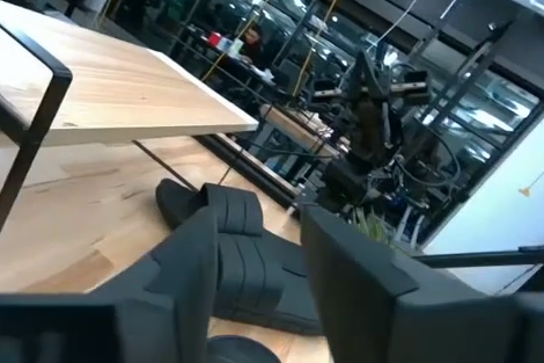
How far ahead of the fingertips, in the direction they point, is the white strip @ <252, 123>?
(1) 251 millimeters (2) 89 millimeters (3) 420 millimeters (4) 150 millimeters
(3) 420 millimeters
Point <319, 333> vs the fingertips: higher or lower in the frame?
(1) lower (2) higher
(1) lower
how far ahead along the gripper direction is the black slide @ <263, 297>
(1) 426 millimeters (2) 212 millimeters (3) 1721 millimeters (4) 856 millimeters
(2) 212 millimeters
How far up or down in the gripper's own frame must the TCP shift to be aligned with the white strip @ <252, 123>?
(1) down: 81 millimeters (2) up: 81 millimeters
(1) down: 81 millimeters
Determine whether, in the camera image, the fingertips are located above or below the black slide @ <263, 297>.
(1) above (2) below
(1) above
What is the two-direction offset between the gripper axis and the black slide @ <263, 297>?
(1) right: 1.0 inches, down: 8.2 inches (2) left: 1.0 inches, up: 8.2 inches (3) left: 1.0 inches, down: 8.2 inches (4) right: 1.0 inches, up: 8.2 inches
(1) right: 1.0 inches, down: 8.2 inches
